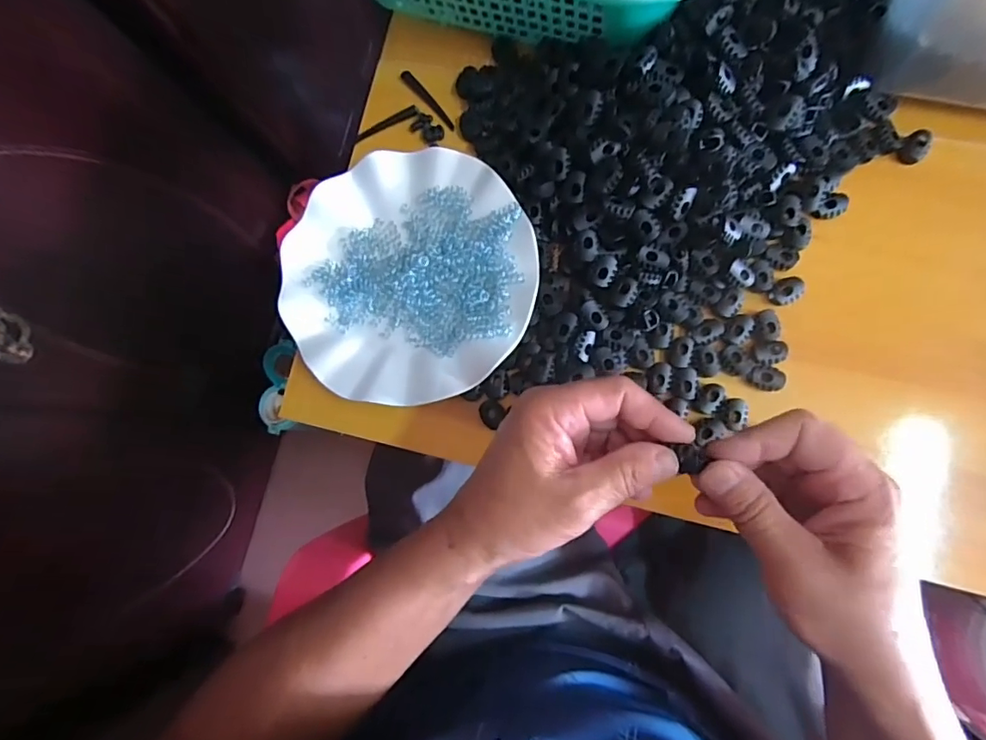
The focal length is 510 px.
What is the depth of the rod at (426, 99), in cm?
40.4
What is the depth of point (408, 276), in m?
0.36
